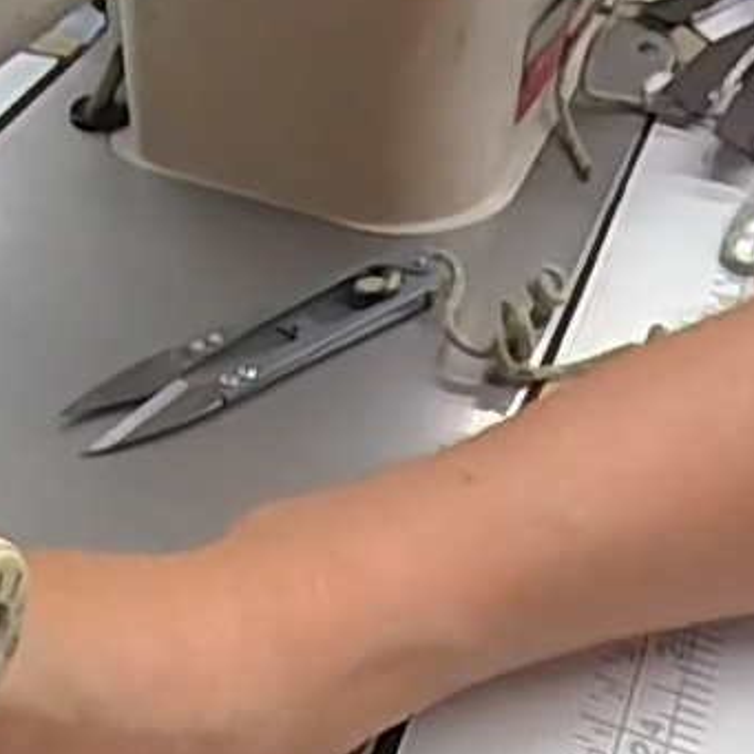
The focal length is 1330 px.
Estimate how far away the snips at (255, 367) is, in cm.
33.0
